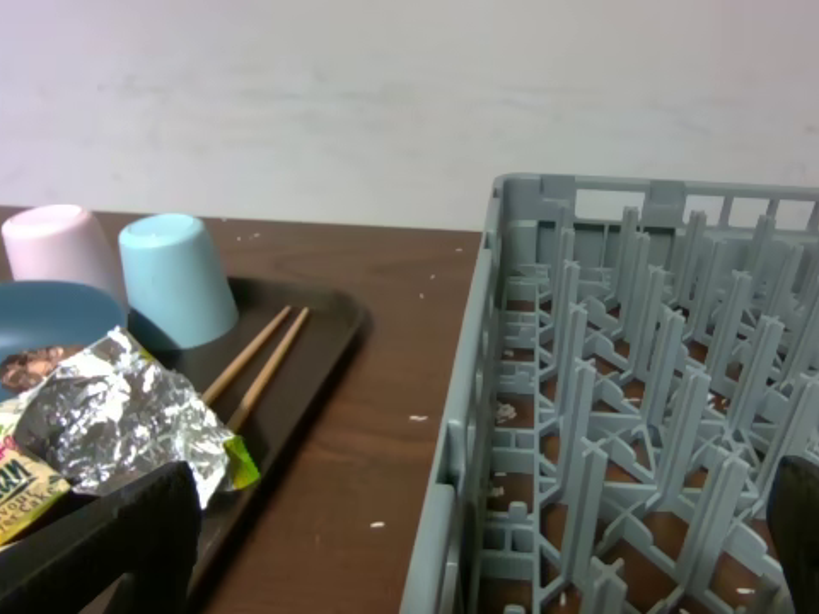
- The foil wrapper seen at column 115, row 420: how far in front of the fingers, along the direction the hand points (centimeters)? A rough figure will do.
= 14
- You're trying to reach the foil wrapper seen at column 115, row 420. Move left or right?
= left
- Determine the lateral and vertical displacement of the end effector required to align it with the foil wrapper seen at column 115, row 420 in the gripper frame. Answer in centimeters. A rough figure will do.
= left 18, down 9
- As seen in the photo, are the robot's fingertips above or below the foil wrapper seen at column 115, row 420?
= below
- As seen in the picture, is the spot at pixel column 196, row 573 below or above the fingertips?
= below
